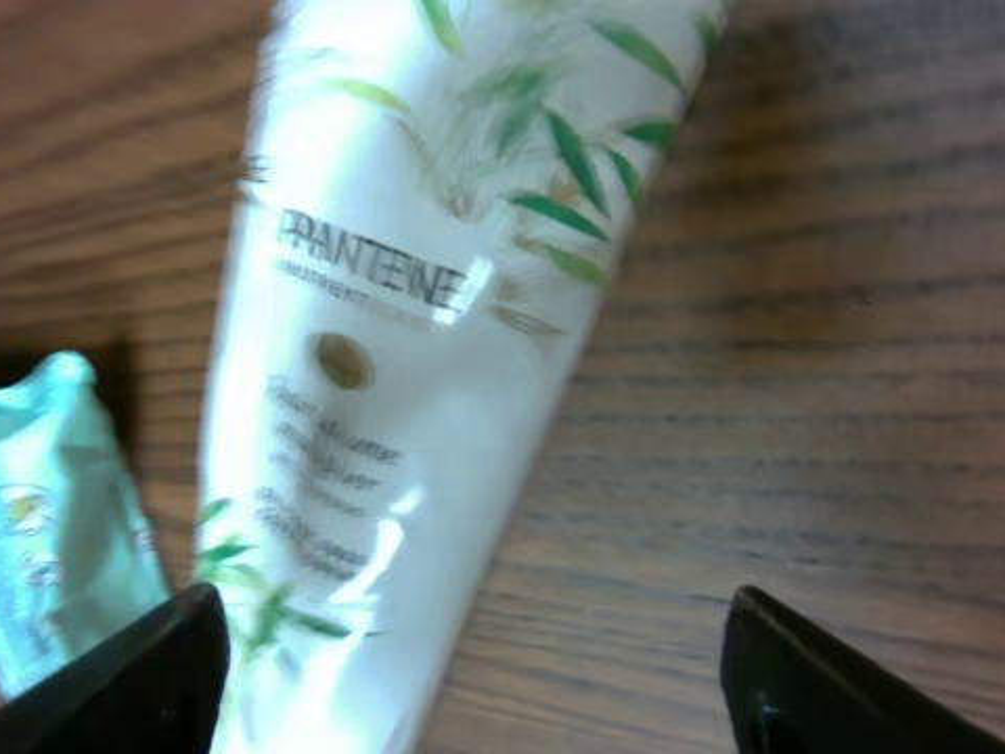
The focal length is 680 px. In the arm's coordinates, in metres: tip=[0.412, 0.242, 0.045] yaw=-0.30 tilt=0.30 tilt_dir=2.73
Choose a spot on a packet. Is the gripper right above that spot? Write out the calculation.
Packet: at (9, 478)
Going straight down, the gripper lands at: (543, 456)
Gap right in the picture: about -0.120 m
Gap up in the picture: about -0.014 m
Picture right, in the arm's axes = (cos(yaw), sin(yaw)) = (cos(-0.30), sin(-0.30)) = (0.955, -0.296)
Picture up, in the arm's axes = (-sin(yaw), cos(yaw)) = (0.296, 0.955)
Move = gap right * picture right + gap up * picture up = -0.120 * (0.955, -0.296) + (-0.014) * (0.296, 0.955) = (-0.119, 0.022) m
Target = tip + move = (0.412, 0.242) + (-0.119, 0.022) = (0.293, 0.264) m
Distance to move = sqrt((-0.119)^2 + 0.022^2) = 0.121 m
Lined up (within 0.02 m)? 0.121 >= 0.02, so no
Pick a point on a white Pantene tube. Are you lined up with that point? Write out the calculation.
White Pantene tube: at (465, 118)
Going straight down, the gripper lands at: (543, 456)
Gap right in the picture: about -0.011 m
Gap up in the picture: about 0.066 m
Picture right, in the arm's axes = (cos(yaw), sin(yaw)) = (cos(-0.30), sin(-0.30)) = (0.955, -0.296)
Picture up, in the arm's axes = (-sin(yaw), cos(yaw)) = (0.296, 0.955)
Move = gap right * picture right + gap up * picture up = -0.011 * (0.955, -0.296) + 0.066 * (0.296, 0.955) = (0.009, 0.066) m
Target = tip + move = (0.412, 0.242) + (0.009, 0.066) = (0.421, 0.308) m
Distance to move = sqrt(0.009^2 + 0.066^2) = 0.067 m
Lined up (within 0.02 m)? 0.067 >= 0.02, so no
